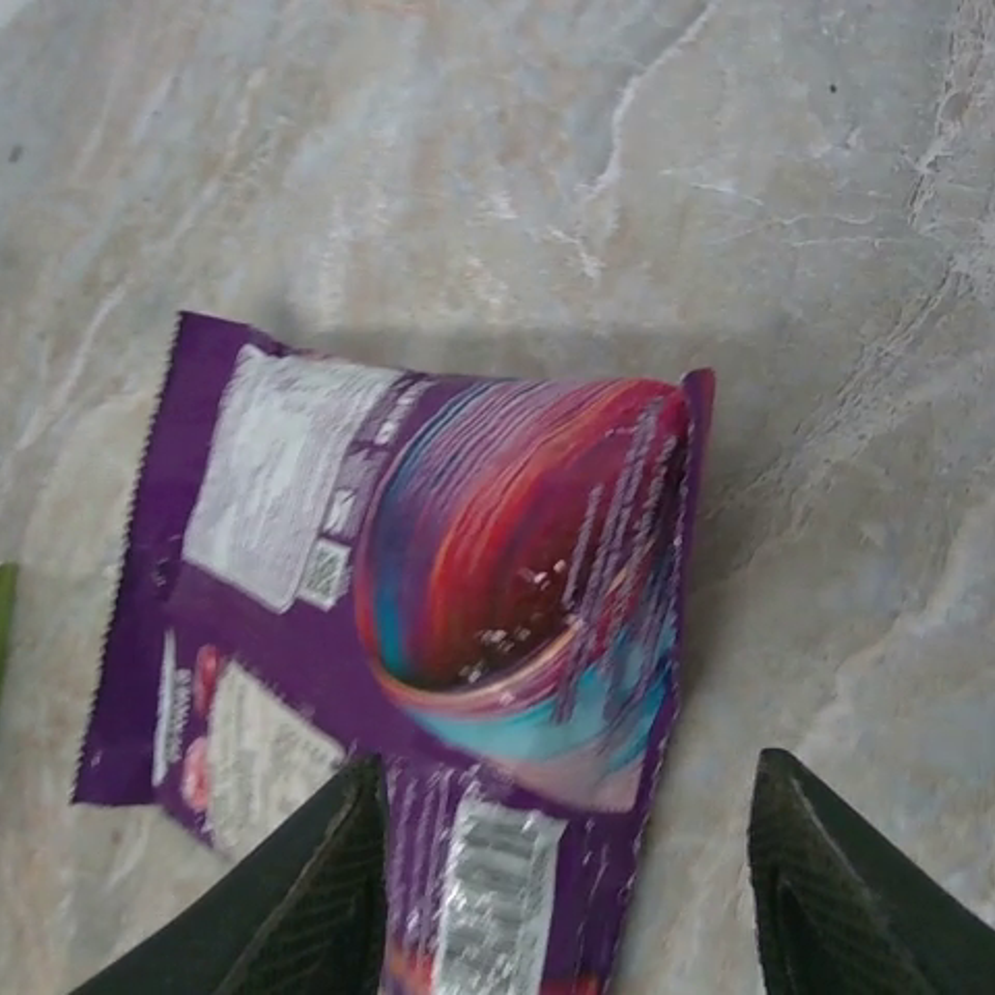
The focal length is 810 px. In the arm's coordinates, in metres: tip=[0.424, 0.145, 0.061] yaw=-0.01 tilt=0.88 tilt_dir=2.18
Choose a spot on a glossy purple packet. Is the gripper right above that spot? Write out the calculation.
Glossy purple packet: pixel (446, 562)
Where the gripper would land: (749, 760)
Offset right in the picture ≈ -0.040 m
Offset up in the picture ≈ 0.033 m
Picture right, in the arm's axes = (cos(yaw), sin(yaw)) = (cos(-0.01), sin(-0.01)) = (1.000, -0.010)
Picture up, in the arm's axes = (-sin(yaw), cos(yaw)) = (0.010, 1.000)
Move = offset right × picture right + offset up × picture up = -0.040 × (1.000, -0.010) + 0.033 × (0.010, 1.000) = (-0.040, 0.033) m
New position = tip + move = (0.424, 0.145) + (-0.040, 0.033) = (0.384, 0.178) m
Distance to move = √((-0.040)² + 0.033²) = 0.052 m
Lined up (within 0.02 m)? 0.052 ≥ 0.02, so no
